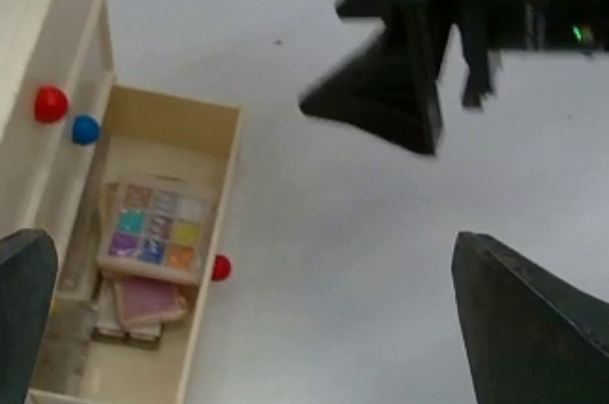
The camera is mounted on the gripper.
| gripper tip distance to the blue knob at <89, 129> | 12.7 inches |
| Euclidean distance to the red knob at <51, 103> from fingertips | 9.5 inches |
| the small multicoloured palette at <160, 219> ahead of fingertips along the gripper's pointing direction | 8.3 inches |
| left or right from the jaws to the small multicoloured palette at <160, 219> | left |
